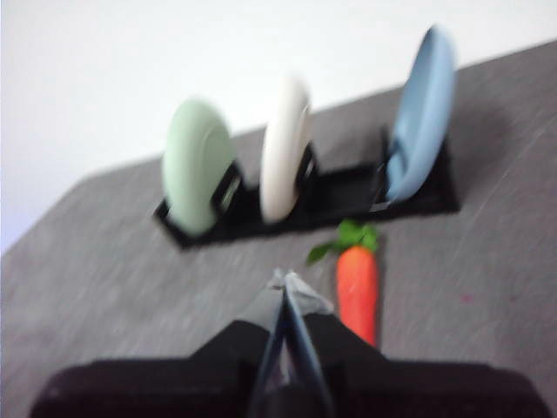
forward reach from fingertips to the carrot at column 357, row 243	27.3 cm
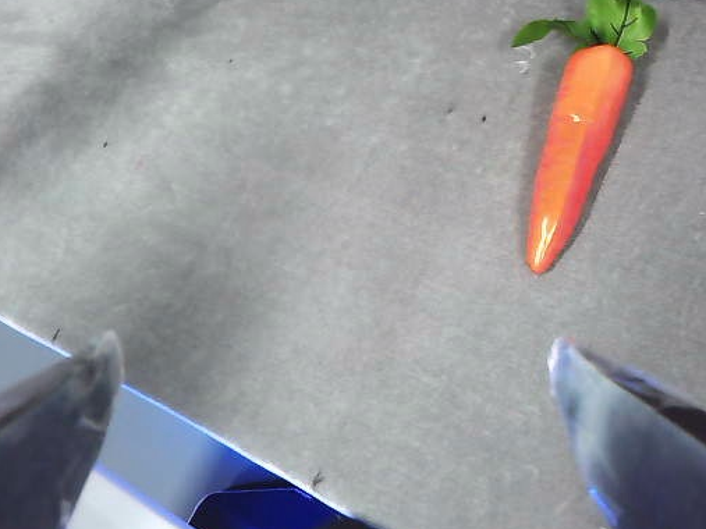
forward reach from fingertips to the carrot	28.8 cm
